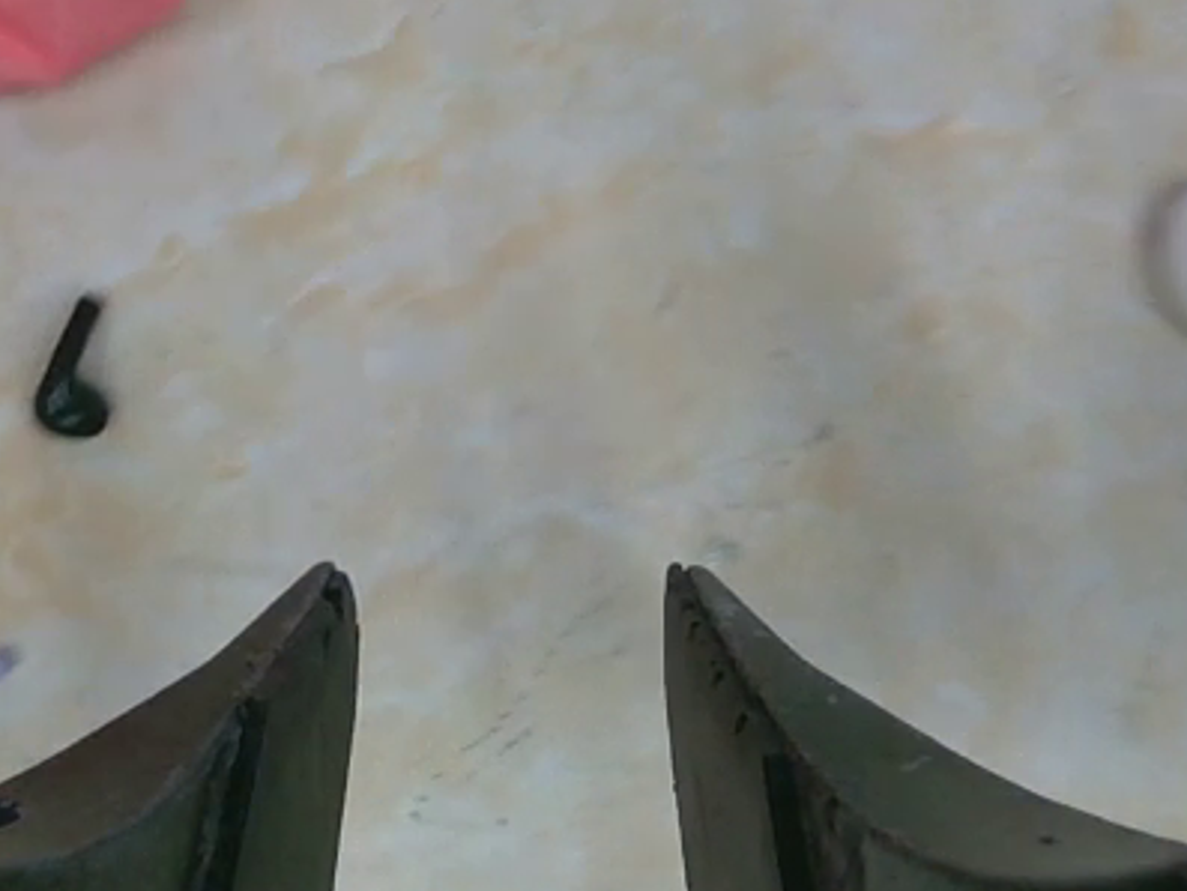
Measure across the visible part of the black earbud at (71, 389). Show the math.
True span: about 2.8 cm
Opposite edges: (71, 309), (71, 438)
Apparent span = 438 - 309 = 129 px
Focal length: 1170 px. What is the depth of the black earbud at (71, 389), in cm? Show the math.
Depth = focal length * true span / apparent span = 1170 * 2.8 / 129 = 25.4 cm
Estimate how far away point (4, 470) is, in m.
0.26
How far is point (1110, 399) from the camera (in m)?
0.32
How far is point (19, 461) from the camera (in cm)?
25.8
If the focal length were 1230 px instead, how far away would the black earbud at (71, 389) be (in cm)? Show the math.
Depth = focal length * true span / apparent span = 1230 * 2.8 / 129 = 26.7 cm
